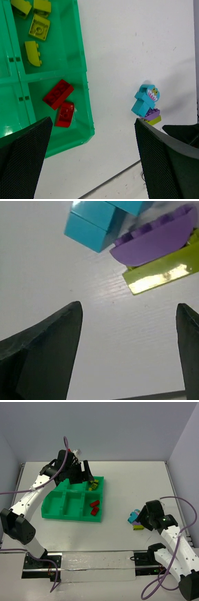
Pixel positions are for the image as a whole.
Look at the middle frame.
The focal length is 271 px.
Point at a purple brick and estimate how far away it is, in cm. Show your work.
Pixel: (156, 236)
Endpoints: (149, 222), (165, 255)
Apparent size = sqrt((165 - 149)^2 + (255 - 222)^2) = 37 px
Real size: about 2.5 cm
Distance from the camera = focal length * real size / apparent size = 271 * 2.5 / 37 = 18.3 cm
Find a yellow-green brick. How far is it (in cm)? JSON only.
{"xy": [173, 267], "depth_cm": 18.5}
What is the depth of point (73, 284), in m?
0.260
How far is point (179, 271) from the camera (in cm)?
18.5
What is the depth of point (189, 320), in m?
0.116
